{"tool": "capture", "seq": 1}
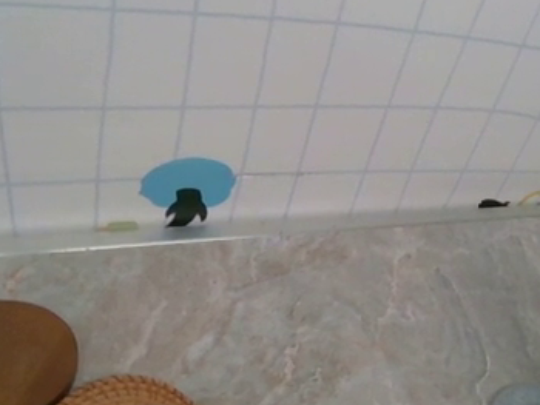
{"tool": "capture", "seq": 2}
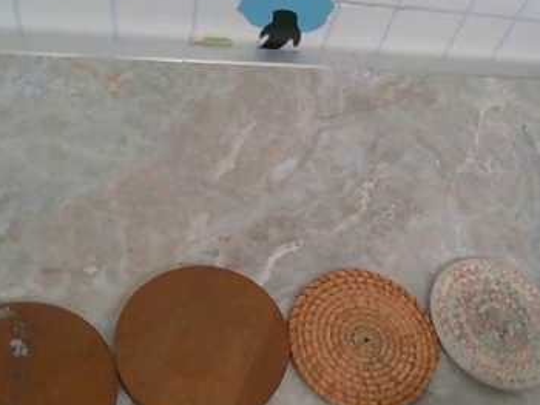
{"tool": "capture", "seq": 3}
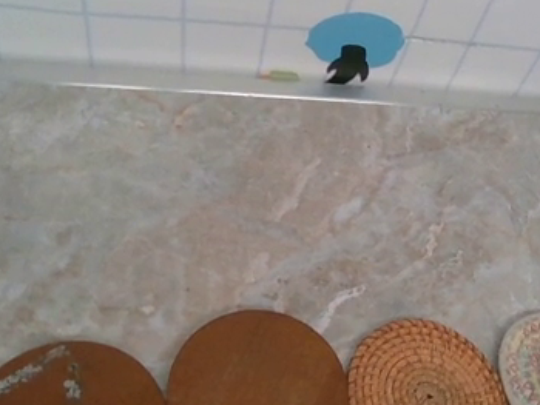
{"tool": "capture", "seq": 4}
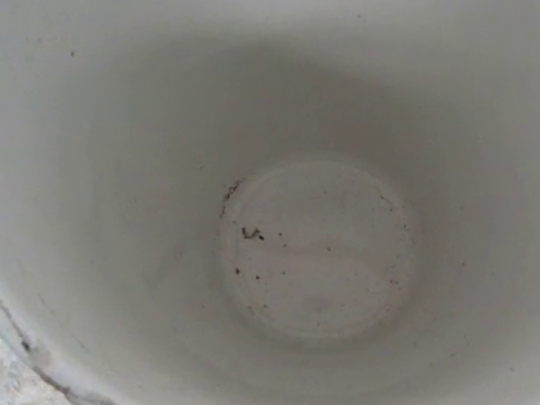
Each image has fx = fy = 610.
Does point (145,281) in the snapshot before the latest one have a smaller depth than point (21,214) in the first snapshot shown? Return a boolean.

true

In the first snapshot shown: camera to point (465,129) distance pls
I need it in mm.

660 mm

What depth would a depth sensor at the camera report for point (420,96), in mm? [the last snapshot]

119 mm

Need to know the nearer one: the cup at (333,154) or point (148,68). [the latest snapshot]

point (148,68)

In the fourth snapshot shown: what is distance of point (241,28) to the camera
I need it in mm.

111 mm

